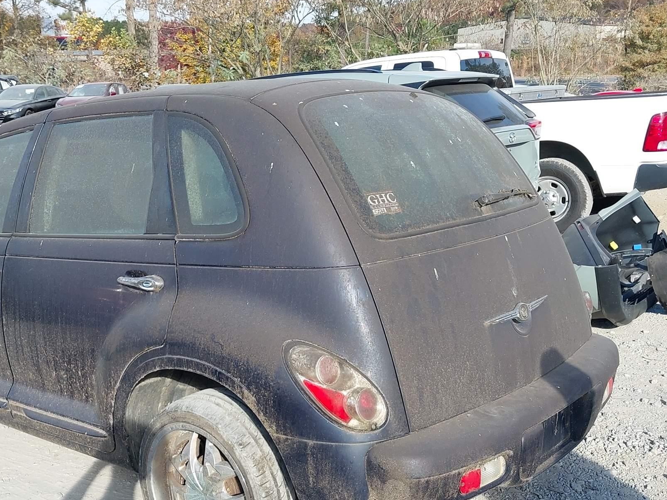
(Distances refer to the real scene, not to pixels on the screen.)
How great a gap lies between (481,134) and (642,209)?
3.33 meters

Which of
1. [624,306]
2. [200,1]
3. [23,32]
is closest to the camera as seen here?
[624,306]

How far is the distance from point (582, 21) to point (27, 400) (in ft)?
102

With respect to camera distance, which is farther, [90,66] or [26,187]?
[90,66]

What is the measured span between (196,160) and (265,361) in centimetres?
91

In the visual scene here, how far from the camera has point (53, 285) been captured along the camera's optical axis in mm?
3532

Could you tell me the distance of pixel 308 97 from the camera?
3279mm

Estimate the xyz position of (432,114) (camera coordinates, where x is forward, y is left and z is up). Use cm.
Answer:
(364, -42, 58)

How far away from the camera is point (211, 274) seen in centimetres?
304

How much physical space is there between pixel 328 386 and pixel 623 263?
4.57m

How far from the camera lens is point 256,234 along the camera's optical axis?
2.96 m

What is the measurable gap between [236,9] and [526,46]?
13.5 metres

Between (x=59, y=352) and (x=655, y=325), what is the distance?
14.5 ft

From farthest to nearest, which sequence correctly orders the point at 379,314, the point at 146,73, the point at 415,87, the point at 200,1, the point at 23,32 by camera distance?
the point at 23,32 → the point at 146,73 → the point at 200,1 → the point at 415,87 → the point at 379,314

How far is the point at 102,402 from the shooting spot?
11.2ft

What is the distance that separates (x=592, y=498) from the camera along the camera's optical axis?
3.76 meters

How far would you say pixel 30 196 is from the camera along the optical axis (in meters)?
3.80

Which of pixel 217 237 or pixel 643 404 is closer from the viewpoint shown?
pixel 217 237

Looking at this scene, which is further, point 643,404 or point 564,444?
point 643,404

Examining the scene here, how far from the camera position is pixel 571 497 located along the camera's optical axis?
3779mm

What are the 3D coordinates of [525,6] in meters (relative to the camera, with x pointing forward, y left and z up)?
(32.63, -7.29, 9.27)

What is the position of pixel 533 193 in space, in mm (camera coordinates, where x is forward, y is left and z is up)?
(3757, -884, 247)

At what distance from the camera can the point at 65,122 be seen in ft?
12.5
